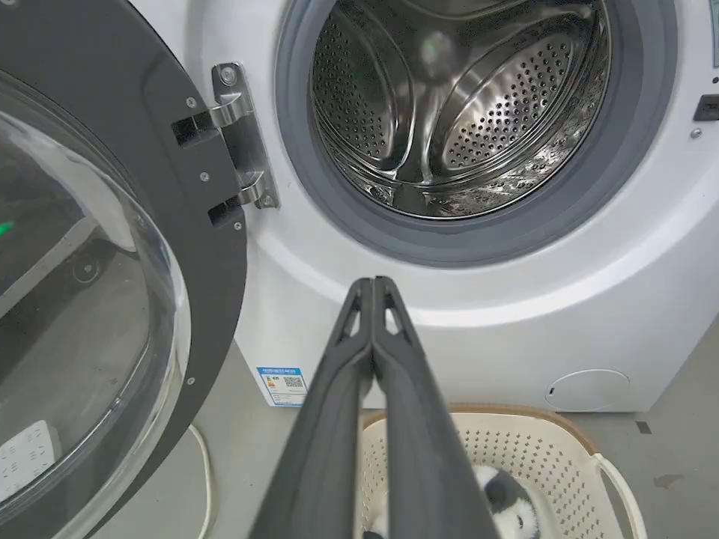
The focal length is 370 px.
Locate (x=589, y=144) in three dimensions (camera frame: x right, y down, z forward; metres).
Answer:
(0.240, -0.131, 0.367)

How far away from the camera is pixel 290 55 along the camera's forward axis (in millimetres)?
305

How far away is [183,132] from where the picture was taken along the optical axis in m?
0.293

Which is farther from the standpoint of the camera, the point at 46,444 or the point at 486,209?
the point at 486,209

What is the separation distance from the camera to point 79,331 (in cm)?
28.9

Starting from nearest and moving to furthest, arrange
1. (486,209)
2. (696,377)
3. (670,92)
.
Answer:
(670,92), (486,209), (696,377)

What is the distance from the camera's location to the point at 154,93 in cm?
25.8

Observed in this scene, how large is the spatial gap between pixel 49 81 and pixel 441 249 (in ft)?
1.178

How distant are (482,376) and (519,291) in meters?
0.153

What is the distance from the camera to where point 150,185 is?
274 mm

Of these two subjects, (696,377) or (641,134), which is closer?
(641,134)

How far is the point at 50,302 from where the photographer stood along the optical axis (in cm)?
26.5

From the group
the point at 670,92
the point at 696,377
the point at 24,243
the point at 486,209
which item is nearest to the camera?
the point at 24,243

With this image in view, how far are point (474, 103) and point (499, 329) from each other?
397 millimetres

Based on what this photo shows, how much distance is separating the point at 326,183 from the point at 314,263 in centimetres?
11.1

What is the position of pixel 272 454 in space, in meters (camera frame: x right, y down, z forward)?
(-0.145, 0.304, 0.611)

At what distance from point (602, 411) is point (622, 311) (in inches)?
9.11

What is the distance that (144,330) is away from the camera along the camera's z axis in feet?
1.037

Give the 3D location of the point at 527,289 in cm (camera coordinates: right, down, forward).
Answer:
(20.2, 2.4, 43.5)

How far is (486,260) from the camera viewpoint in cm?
42.0

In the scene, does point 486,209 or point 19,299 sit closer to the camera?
point 19,299

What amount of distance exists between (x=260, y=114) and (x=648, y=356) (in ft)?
1.819

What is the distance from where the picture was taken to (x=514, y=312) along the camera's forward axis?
0.448 metres
